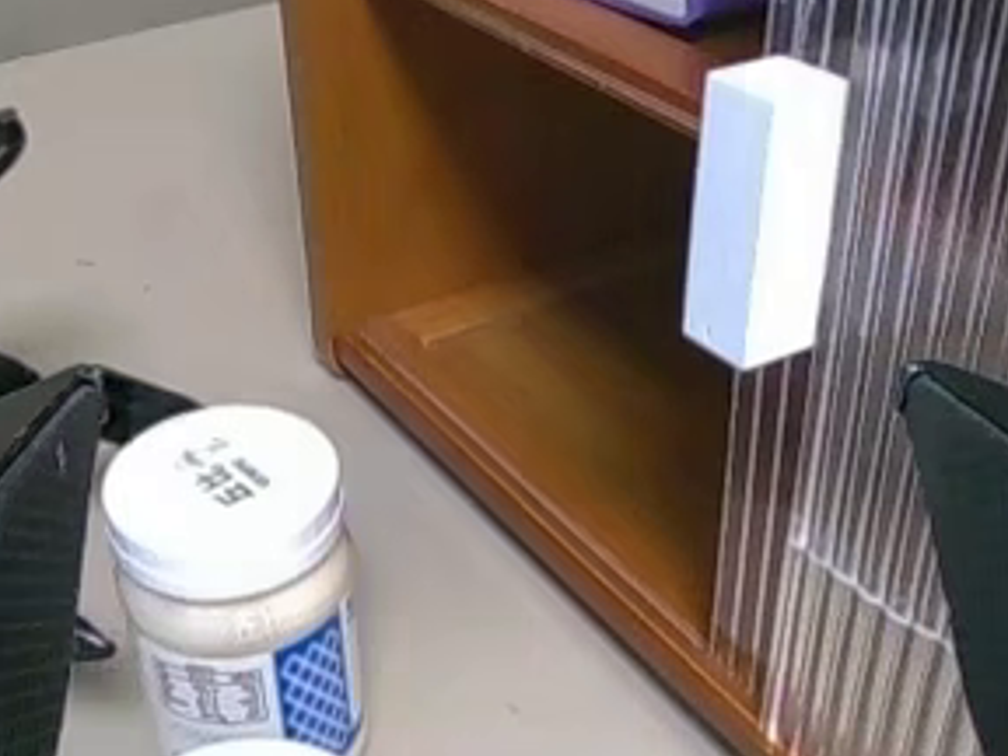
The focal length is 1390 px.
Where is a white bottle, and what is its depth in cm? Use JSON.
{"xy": [225, 519], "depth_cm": 27.7}
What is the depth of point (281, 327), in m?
0.48
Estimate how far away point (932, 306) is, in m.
0.23
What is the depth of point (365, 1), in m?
0.39
